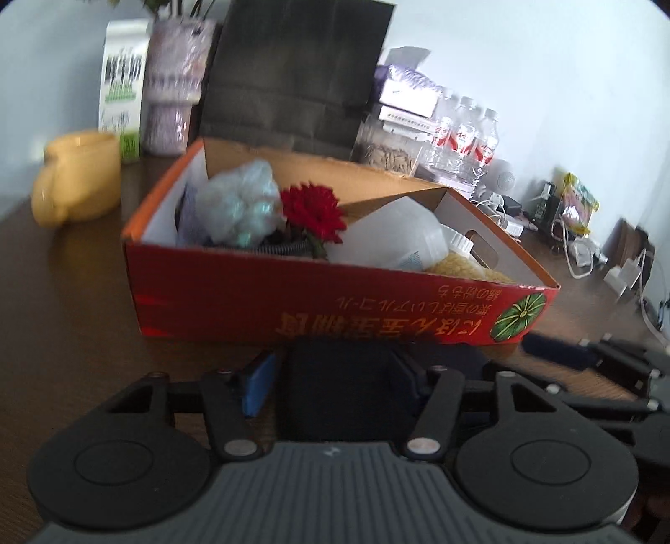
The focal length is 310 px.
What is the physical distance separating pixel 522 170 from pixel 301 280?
0.752 meters

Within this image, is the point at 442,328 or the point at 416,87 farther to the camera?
the point at 416,87

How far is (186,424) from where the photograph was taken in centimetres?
13.3

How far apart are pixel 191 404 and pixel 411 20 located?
666mm

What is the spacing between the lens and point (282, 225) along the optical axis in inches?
8.73

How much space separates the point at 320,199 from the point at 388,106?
0.998 ft

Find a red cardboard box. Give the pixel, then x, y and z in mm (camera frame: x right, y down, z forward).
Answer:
[327, 301], at (-3, 12, 174)

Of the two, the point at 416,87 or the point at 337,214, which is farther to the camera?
the point at 416,87

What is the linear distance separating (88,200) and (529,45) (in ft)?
2.820

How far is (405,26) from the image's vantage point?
440 mm

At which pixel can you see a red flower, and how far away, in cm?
[312, 211], 22.5 cm

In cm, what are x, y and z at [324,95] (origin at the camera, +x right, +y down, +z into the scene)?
(-1.3, -28.8, 42.8)

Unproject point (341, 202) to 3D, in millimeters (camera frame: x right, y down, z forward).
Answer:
(10, -96, 383)

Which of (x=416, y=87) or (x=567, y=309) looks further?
(x=416, y=87)

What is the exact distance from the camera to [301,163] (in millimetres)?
342

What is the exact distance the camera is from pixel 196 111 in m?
0.434

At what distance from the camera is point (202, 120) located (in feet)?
1.382

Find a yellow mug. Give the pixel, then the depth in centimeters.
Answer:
(79,184), 22.2 centimeters

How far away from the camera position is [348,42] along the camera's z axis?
0.378m

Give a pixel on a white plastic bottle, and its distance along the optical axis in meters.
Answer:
[401,238], 0.221 meters

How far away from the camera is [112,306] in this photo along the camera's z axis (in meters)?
0.180
